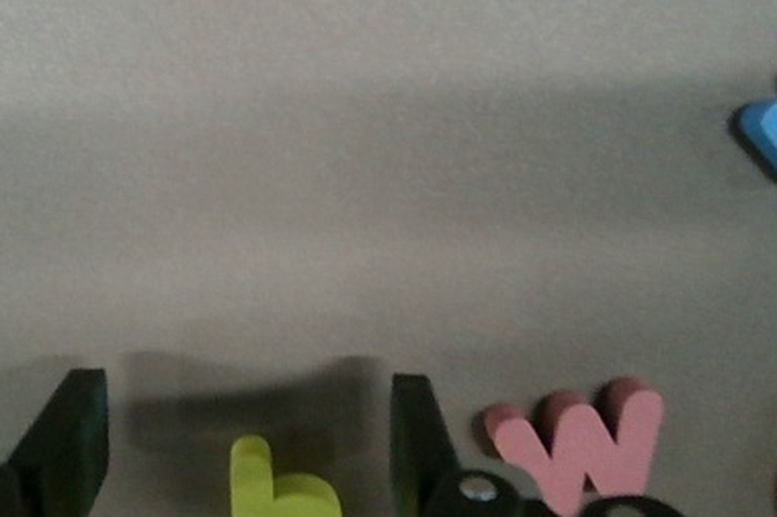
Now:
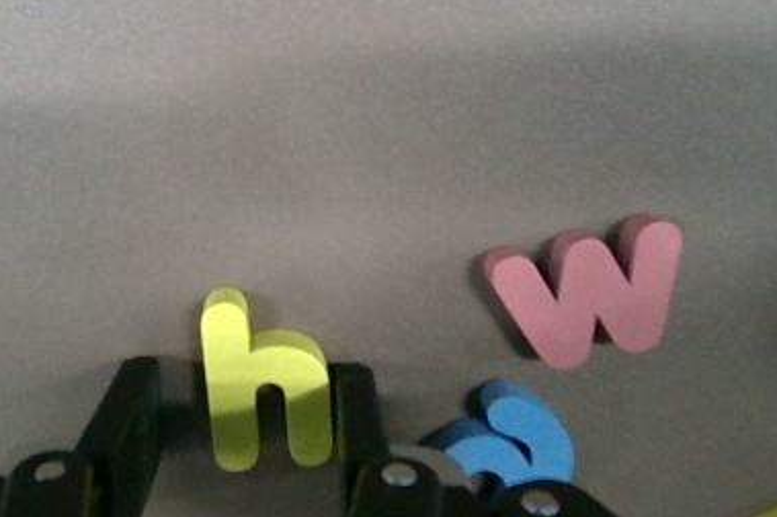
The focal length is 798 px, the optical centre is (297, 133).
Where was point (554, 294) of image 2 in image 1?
[549, 453]
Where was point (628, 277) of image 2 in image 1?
[615, 440]
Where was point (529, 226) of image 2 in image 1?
[527, 386]
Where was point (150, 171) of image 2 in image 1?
[187, 329]
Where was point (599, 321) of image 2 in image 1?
[588, 477]
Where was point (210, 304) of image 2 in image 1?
[236, 453]
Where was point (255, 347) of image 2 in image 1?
[278, 495]
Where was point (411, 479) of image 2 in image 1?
on the gripper
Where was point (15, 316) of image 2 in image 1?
hidden
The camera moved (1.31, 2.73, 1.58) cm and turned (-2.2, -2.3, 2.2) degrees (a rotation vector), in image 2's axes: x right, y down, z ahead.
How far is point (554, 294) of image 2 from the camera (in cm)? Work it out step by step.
Match in image 1: (549, 453)
Lens distortion: small
Corrected for the turn = (549, 453) rotated by (2.2, 2.3, -2.2) degrees = (592, 412)
Shift in y = 412 − 294 = 118 px
Pixels from centre = 412 − 133 = 279 px
Depth = (focal length × move down − pixels from centre × move ahead) ÷ shift = (798 × 2.73 − 279 × 1.58) ÷ 118 = (2178.54 − 440.82) ÷ 118 = 1737.72 ÷ 118 = 14.7 cm
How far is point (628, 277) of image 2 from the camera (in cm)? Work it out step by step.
Match in image 1: (615, 440)
Lens distortion: small
Corrected for the turn = (615, 440) rotated by (2.2, 2.3, -2.2) degrees = (659, 397)
Shift in y = 397 − 277 = 120 px
Pixels from centre = 397 − 133 = 264 px
Depth = (focal length × move down − pixels from centre × move ahead) ÷ shift = (798 × 2.73 − 264 × 1.58) ÷ 120 = (2178.54 − 417.12) ÷ 120 = 1761.42 ÷ 120 = 14.7 cm
